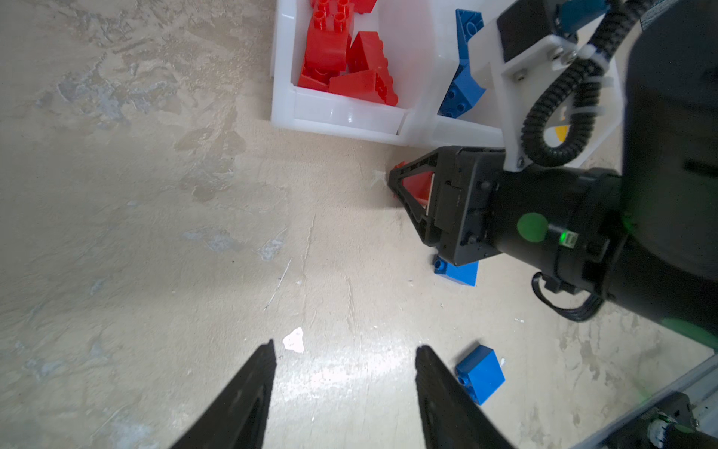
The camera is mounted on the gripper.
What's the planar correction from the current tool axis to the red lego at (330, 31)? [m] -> The in-plane displacement from the gripper axis to the red lego at (330, 31) amounts to 0.010 m to the left and 0.120 m up.
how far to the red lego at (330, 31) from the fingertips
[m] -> The gap between the jaw tips and the red lego at (330, 31) is about 0.211 m.
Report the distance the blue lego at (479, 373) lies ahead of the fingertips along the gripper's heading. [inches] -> The fingertips would come level with the blue lego at (479, 373) after a forward move of 3.5 in.
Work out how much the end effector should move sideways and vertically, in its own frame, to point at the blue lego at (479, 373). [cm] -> Aligning the claw with the blue lego at (479, 373) in the end effector's frame takes 12.8 cm to the right and 14.2 cm down.
